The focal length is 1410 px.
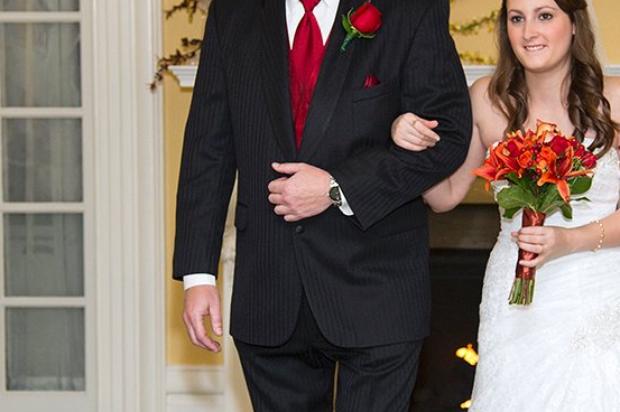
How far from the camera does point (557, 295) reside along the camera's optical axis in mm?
3302

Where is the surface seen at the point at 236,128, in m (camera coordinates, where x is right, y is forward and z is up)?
(-0.17, 3.35, 0.18)

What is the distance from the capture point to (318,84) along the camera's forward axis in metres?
3.25

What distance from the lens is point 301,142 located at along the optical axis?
128 inches

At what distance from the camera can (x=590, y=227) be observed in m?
3.30

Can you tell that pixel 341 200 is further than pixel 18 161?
No

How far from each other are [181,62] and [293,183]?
2511 millimetres

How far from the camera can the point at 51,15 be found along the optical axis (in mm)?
6165

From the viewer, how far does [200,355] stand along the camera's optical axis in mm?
5874

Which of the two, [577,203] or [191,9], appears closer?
[577,203]

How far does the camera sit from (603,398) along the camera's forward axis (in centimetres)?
314

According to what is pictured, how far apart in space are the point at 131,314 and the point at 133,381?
279 mm

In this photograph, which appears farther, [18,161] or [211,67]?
[18,161]

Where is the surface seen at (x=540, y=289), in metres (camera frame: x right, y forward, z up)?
(0.55, 3.32, -0.20)

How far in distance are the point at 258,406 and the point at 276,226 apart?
442 millimetres

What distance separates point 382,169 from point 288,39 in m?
0.41

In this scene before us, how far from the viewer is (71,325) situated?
20.7 ft

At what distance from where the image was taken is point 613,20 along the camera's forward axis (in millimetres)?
5452

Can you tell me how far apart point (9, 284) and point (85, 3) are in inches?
51.6

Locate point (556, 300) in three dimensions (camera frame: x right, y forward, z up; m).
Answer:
(0.58, 3.29, -0.22)

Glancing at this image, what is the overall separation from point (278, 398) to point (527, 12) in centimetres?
109
